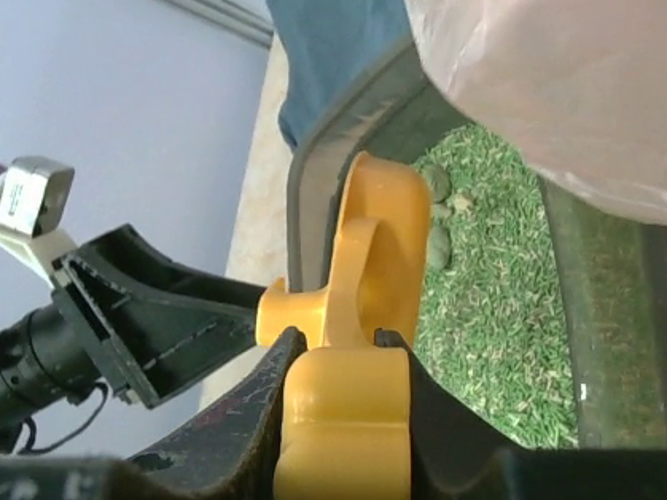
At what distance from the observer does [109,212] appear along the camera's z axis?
839 mm

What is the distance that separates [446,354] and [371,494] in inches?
11.96

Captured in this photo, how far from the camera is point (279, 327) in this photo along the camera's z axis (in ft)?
0.550

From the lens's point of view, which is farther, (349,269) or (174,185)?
(174,185)

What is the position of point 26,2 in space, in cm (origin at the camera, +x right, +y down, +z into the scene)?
(-39.9, -32.2, 82.6)

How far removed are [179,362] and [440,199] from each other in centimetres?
20.5

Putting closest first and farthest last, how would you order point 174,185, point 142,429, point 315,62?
point 315,62
point 142,429
point 174,185

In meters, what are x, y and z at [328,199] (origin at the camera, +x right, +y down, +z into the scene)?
(-0.003, -0.037, 0.465)

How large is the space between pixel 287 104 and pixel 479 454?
0.675 meters

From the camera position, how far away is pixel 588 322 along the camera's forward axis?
220 millimetres

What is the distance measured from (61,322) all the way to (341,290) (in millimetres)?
250

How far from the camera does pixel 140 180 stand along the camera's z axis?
0.867 metres

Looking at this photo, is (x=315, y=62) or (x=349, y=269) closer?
(x=349, y=269)

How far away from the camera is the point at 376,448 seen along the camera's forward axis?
0.276ft

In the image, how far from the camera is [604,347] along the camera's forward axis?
0.710 feet

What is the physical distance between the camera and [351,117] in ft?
1.318

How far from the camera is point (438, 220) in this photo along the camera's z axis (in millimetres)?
426

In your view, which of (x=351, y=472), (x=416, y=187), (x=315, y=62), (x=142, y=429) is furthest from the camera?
(x=142, y=429)

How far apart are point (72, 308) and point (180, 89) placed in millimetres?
634

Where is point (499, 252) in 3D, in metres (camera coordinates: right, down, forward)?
(0.100, 0.002, 0.371)

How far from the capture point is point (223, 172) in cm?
93.0

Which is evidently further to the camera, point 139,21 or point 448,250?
point 139,21

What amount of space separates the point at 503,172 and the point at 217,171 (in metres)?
0.600
